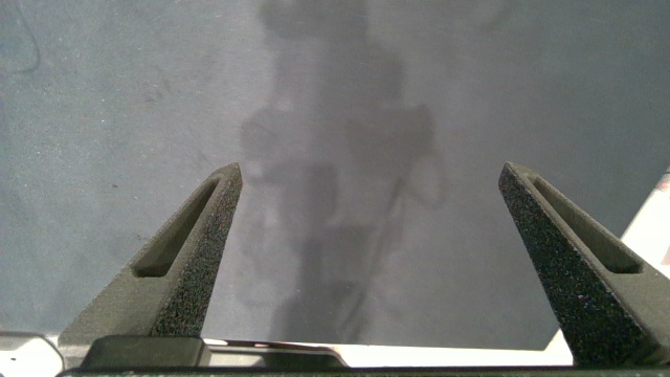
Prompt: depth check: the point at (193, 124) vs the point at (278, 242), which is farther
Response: The point at (278, 242).

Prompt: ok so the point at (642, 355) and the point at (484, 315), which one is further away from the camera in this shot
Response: The point at (484, 315).

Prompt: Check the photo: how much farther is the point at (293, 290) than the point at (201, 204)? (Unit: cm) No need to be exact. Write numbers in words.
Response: Twenty centimetres.

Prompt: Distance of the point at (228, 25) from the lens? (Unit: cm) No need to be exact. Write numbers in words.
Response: Twenty centimetres.

